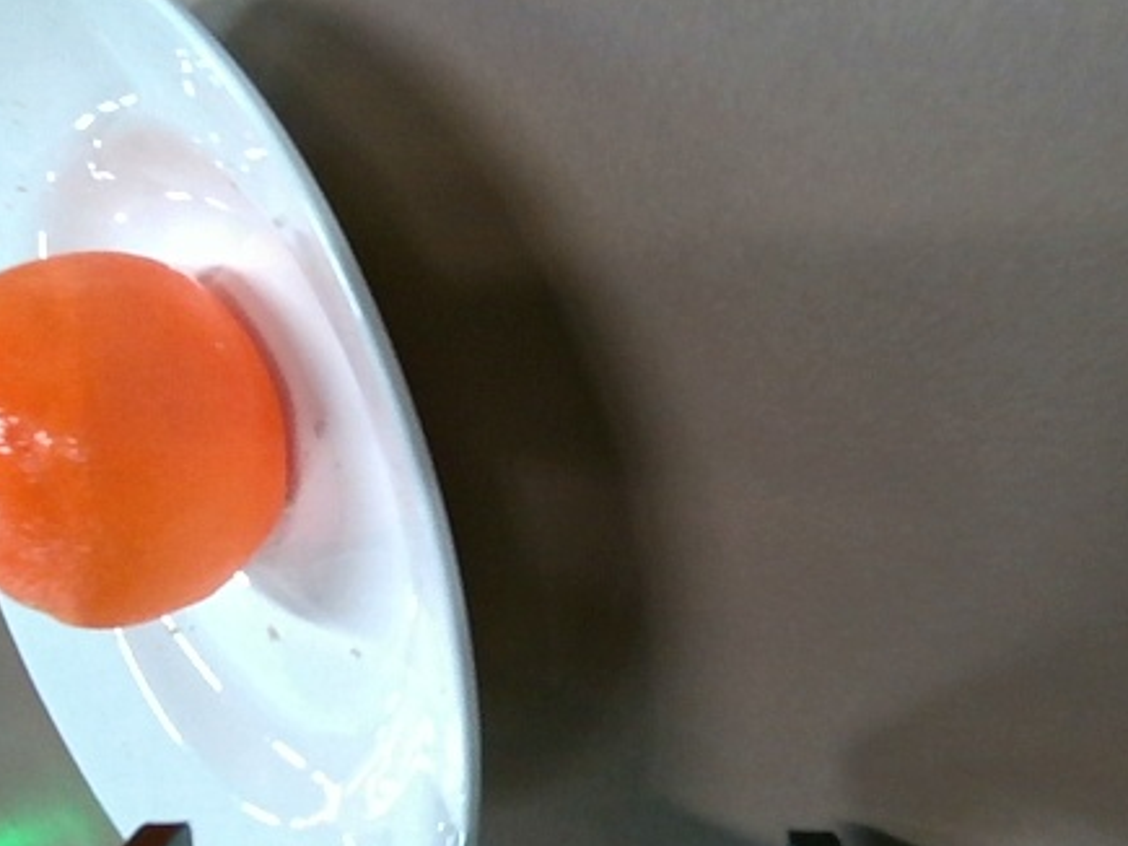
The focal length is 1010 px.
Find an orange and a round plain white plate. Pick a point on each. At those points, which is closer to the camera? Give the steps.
Orange: pixel (99, 403), depth ≈ 18.1 cm
Round plain white plate: pixel (289, 714), depth ≈ 24.8 cm
Depths: 18.1 < 24.8
Answer: orange
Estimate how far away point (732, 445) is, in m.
0.144
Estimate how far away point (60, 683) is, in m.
0.290
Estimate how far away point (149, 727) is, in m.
0.283
